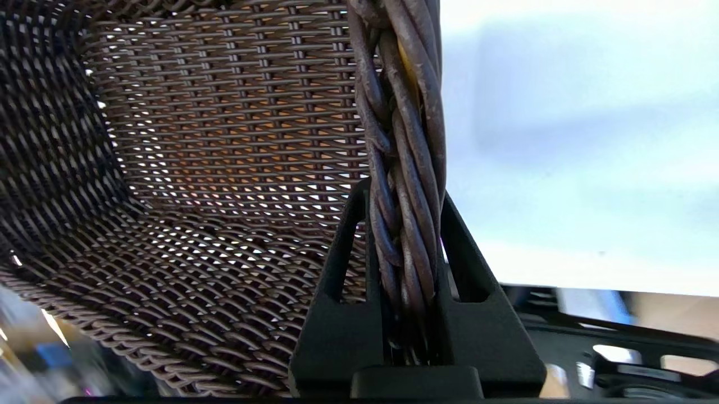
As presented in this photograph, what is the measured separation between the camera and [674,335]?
0.309m

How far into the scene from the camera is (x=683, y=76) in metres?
0.258

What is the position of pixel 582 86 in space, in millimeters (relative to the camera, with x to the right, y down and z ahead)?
(180, -96, 292)

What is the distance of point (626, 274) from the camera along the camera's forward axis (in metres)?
0.316

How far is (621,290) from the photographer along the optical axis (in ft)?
1.055

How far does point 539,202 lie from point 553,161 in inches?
1.58

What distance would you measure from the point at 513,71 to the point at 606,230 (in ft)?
0.529

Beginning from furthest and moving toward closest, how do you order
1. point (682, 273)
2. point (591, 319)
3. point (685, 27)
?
point (591, 319) > point (682, 273) > point (685, 27)

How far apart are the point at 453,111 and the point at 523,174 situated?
9.0 cm

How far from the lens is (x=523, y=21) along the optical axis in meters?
0.301

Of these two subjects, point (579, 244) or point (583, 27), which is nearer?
point (583, 27)

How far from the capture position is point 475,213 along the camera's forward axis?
378mm

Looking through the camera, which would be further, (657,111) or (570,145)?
(570,145)

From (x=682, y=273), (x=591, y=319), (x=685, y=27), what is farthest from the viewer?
(x=591, y=319)

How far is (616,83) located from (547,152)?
2.81 inches

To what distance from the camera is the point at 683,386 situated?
317 mm

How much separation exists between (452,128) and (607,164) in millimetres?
137

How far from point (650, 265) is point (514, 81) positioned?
19.5 cm

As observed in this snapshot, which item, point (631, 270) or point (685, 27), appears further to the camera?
point (631, 270)

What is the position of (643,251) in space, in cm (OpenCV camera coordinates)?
(23.9, 3.9, 30.4)

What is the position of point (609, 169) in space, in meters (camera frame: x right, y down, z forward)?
(0.208, -0.030, 0.300)

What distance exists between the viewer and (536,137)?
1.060ft

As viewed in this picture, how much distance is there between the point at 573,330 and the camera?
13.95 inches
